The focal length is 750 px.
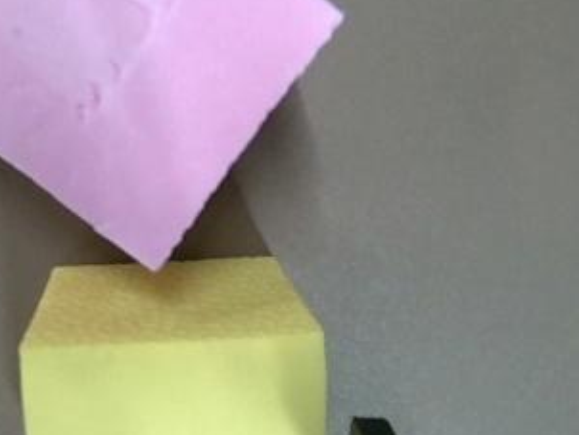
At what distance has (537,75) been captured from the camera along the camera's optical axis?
0.21m

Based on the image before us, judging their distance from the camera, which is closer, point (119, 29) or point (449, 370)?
point (119, 29)

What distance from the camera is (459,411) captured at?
0.23 metres

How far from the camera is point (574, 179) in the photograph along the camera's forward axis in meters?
0.22

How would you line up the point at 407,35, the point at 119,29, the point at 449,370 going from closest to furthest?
the point at 119,29
the point at 407,35
the point at 449,370

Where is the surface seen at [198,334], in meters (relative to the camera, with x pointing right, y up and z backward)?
(-0.018, -0.023, -0.149)

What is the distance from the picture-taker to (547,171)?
21.8 centimetres

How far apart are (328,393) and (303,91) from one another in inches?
3.40

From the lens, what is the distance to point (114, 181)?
0.448ft

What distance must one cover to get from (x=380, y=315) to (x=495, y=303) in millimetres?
33

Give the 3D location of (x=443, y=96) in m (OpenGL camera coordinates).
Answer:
(0.041, 0.033, -0.208)

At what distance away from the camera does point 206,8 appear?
134mm

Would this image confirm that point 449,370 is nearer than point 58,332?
No

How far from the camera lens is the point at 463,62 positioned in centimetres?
20.8

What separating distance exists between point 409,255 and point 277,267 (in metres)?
0.04

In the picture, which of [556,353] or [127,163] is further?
[556,353]

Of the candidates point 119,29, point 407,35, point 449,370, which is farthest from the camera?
point 449,370

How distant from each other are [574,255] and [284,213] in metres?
0.08

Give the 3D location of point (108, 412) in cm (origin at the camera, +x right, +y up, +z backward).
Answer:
(-3.6, -3.8, -14.4)

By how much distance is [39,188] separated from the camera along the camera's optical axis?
19.2cm

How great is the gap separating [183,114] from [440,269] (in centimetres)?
10.7

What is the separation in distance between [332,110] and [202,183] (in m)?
0.07

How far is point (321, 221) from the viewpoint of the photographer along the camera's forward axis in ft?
0.69
